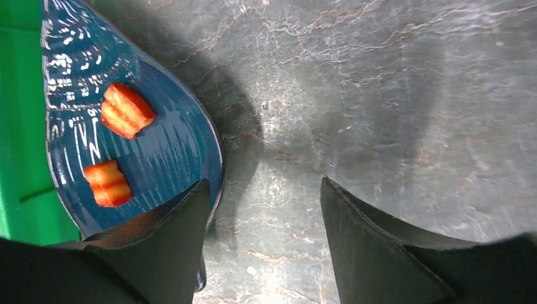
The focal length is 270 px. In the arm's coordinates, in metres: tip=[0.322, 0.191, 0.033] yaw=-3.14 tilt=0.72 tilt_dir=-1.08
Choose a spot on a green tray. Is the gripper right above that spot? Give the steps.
Green tray: at (36, 223)
Spot straight below the gripper: (280, 170)
Gap right in the picture ≈ -0.191 m
Gap up in the picture ≈ -0.055 m
Picture right, in the arm's axes = (cos(yaw), sin(yaw)) = (cos(-3.14), sin(-3.14)) = (-1.000, -0.002)
Picture up, in the arm's axes = (-sin(yaw), cos(yaw)) = (0.002, -1.000)
Move = gap right × picture right + gap up × picture up = -0.191 × (-1.000, -0.002) + (-0.055) × (0.002, -1.000) = (0.191, 0.055) m
Goal = tip + move = (0.322, 0.191) + (0.191, 0.055) = (0.513, 0.246) m
Distance to move = √(0.191² + 0.055²) = 0.199 m
Lined up (within 0.02 m)? 0.199 ≥ 0.02, so no
